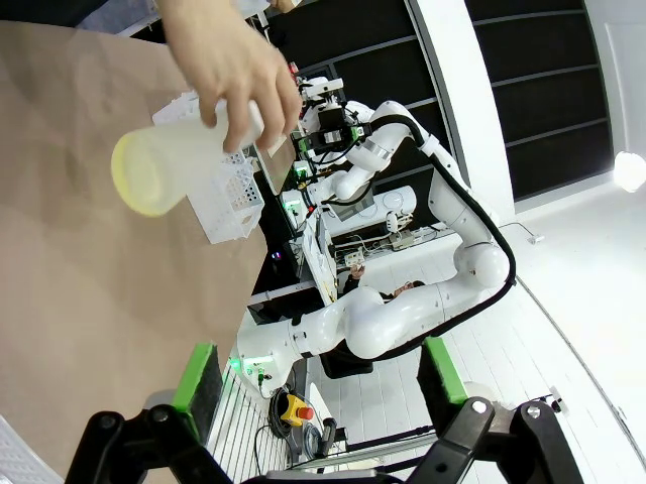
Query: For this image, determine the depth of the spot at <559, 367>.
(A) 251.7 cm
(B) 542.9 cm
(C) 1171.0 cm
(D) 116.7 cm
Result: A
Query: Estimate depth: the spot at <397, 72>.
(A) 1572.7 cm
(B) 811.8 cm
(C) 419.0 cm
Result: C
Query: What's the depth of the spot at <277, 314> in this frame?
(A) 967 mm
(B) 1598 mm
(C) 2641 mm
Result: C
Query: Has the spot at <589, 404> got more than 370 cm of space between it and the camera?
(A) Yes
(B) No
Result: B
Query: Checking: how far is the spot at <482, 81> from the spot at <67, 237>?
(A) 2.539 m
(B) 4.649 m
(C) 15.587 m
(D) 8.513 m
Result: B
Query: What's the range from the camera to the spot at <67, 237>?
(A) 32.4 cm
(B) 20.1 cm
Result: A
